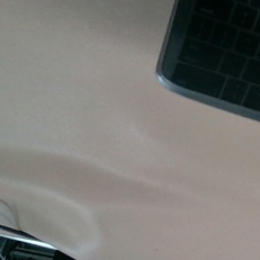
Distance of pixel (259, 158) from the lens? 45.1 centimeters
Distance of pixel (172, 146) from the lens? 46.5 centimeters
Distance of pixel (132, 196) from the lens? 54.7 centimeters
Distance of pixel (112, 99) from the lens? 43.4 centimeters
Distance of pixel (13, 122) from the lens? 49.0 centimeters
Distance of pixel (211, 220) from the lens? 55.3 centimeters
